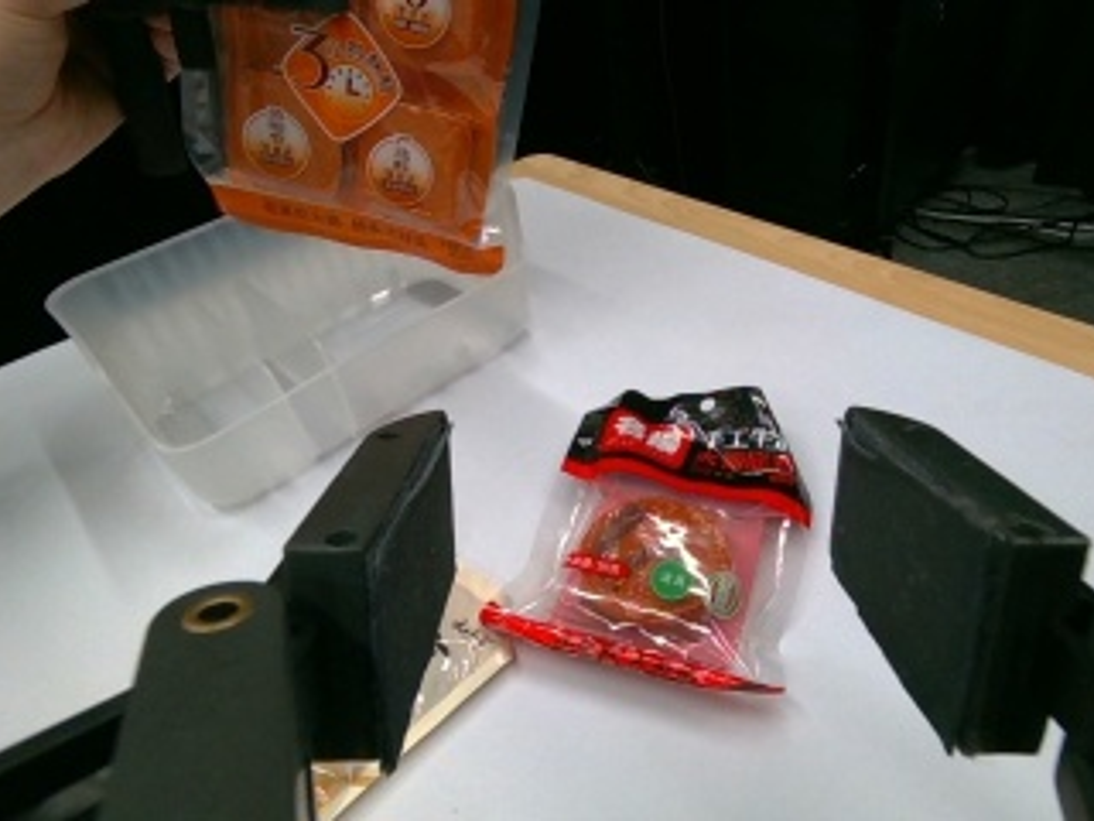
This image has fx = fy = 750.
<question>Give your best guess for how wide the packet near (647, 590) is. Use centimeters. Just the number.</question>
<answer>11.0</answer>
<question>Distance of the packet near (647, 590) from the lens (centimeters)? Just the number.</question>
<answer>28.4</answer>
